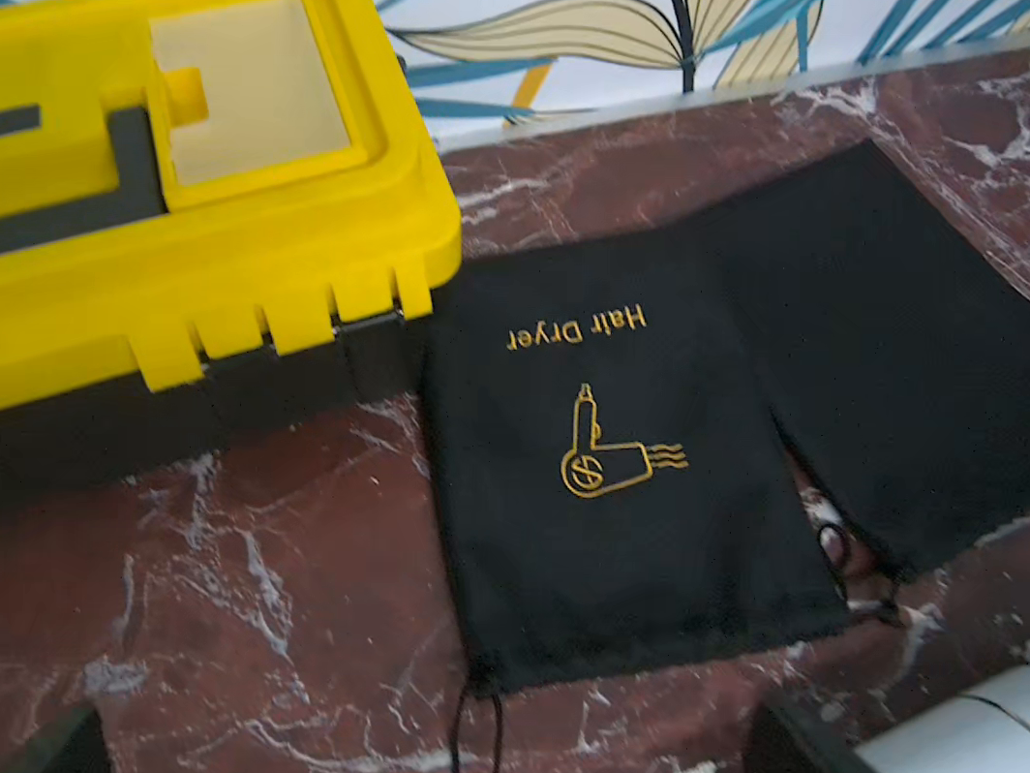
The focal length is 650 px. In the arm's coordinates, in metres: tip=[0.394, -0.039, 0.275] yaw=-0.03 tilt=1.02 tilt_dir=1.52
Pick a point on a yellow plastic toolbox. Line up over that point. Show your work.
Yellow plastic toolbox: pixel (1, 27)
Going straight down, the gripper lands at: (405, 768)
Gap right in the image ~ -0.182 m
Gap up in the image ~ 0.255 m
Image right, in the arm's axes = (cos(yaw), sin(yaw)) = (cos(-0.03), sin(-0.03)) = (1.000, -0.030)
Image up, in the arm's axes = (-sin(yaw), cos(yaw)) = (0.030, 1.000)
Move = gap right * image right + gap up * image up = -0.182 * (1.000, -0.030) + 0.255 * (0.030, 1.000) = (-0.174, 0.260) m
New position = tip + move = (0.394, -0.039) + (-0.174, 0.260) = (0.220, 0.221) m
Length of the move = sqrt((-0.174)**2 + 0.260**2) = 0.313 m
Already lined up (within 0.02 m)? 0.313 >= 0.02, so no
